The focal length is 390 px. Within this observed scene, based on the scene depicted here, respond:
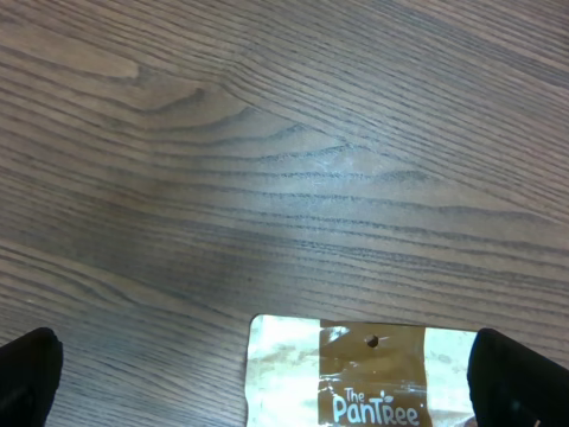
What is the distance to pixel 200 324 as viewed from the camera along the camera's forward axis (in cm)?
24.0

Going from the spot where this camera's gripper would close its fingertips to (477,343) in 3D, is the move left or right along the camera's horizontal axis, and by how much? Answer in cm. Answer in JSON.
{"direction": "right", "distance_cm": 5.1}

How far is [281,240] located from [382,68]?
0.12 meters

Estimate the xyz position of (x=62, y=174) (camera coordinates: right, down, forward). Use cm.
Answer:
(-13.3, -2.3, 22.1)

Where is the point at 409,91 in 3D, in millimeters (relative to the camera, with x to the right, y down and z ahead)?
(79, -77, 249)

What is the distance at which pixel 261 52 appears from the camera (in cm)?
23.5

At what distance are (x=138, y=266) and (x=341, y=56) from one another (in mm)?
181

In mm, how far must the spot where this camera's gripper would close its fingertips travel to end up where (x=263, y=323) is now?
155

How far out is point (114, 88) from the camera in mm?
224

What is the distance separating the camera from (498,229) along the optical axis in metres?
0.27

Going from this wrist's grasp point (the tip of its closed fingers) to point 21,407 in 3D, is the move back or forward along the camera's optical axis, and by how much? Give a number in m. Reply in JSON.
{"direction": "back", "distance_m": 0.017}

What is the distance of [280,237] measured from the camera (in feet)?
0.80

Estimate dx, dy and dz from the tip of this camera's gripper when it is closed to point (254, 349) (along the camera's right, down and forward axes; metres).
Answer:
(-0.013, 0.053, 0.151)

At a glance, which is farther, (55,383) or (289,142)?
(289,142)

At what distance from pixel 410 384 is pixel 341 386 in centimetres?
4.7

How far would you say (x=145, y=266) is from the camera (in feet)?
0.76

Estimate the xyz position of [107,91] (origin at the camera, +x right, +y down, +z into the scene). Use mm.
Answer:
(-106, -73, 223)

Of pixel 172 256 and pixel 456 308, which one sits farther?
pixel 456 308

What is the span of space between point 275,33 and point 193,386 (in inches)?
8.91

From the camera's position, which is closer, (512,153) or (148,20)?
(148,20)

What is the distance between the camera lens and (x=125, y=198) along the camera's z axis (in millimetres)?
228

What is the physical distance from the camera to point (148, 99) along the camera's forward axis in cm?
22.7

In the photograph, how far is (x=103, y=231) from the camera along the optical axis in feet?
0.74

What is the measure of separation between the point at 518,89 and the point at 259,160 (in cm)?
17.7

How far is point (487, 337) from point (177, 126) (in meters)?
0.20

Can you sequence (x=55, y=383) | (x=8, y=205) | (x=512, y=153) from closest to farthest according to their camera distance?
(x=55, y=383)
(x=8, y=205)
(x=512, y=153)

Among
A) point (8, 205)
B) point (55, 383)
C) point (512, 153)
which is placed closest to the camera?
point (55, 383)
